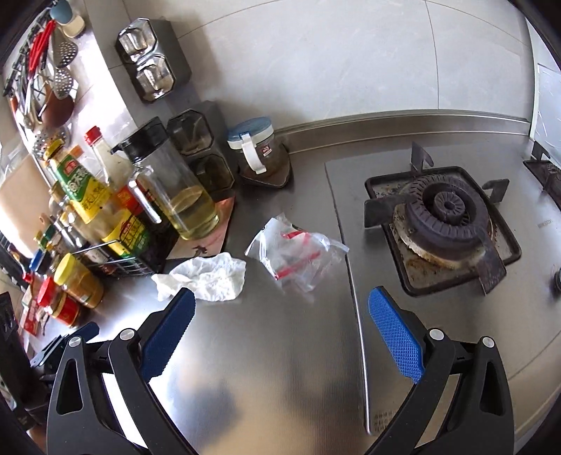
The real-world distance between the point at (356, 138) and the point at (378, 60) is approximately 185 mm.
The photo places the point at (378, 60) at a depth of 293 mm.
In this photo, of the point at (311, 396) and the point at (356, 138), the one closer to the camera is the point at (311, 396).
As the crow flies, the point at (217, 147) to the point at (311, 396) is 387 mm.
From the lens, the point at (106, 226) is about 243 mm away.
